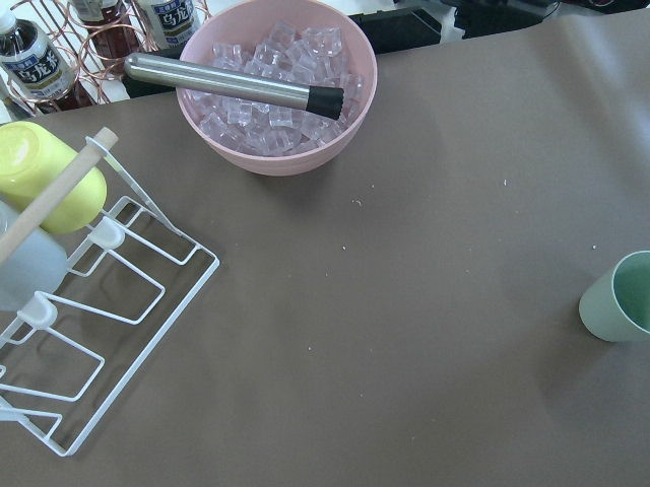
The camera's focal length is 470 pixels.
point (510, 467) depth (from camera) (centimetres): 42
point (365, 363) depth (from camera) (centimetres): 46
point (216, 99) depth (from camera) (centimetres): 49
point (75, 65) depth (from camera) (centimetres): 60
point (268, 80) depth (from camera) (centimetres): 44
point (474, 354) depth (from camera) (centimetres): 46
